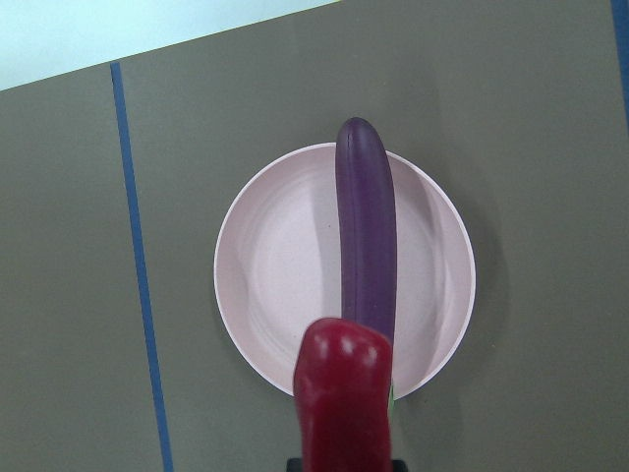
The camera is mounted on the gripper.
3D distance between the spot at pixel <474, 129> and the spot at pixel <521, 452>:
245 millimetres
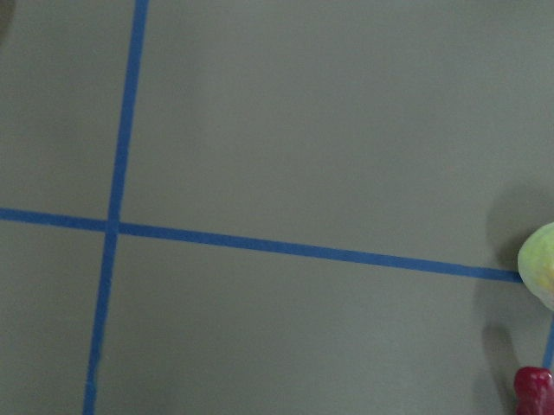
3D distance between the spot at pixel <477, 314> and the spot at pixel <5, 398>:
391 millimetres
